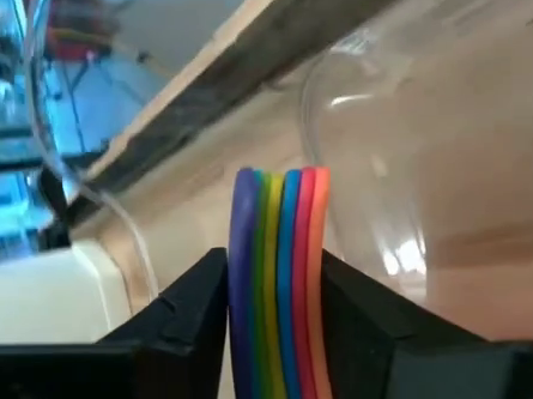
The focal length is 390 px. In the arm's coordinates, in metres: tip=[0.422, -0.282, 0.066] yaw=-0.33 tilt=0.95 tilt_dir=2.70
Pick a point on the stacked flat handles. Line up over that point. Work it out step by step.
Stacked flat handles: pixel (279, 239)
Spot straight below the gripper: (401, 220)
Gap right in the image: about 0.016 m (measured parallel to the ground, though from here the point appears left of the landing spot)
Gap up in the image: about 0.015 m (measured parallel to the ground, though from here the point appears below the landing spot)
Image right, in the arm's axes = (cos(yaw), sin(yaw)) = (cos(-0.33), sin(-0.33)) = (0.946, -0.324)
Image up, in the arm's axes = (-sin(yaw), cos(yaw)) = (0.324, 0.946)
Move = gap right * image right + gap up * image up = 0.016 * (0.946, -0.324) + 0.015 * (0.324, 0.946) = (0.020, 0.009) m
Goal = tip + move = (0.422, -0.282) + (0.020, 0.009) = (0.442, -0.273) m
Length of the move = sqrt(0.020^2 + 0.009^2) = 0.022 m
Lined up before moving (within 0.02 m)? 0.022 >= 0.02, so no
